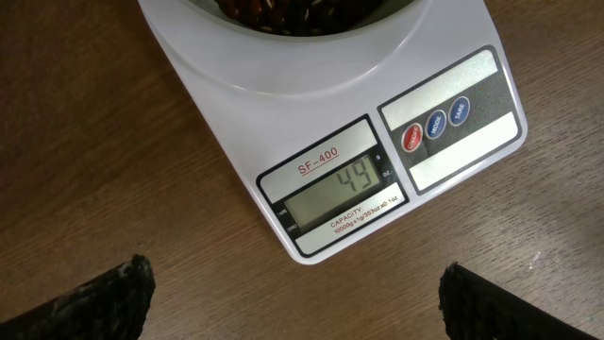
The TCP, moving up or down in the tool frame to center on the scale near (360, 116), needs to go 1.1 inches up.
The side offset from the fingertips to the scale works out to 1.2 inches right.
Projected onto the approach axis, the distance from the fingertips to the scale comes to 3.3 inches.
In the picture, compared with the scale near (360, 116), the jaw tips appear lower.
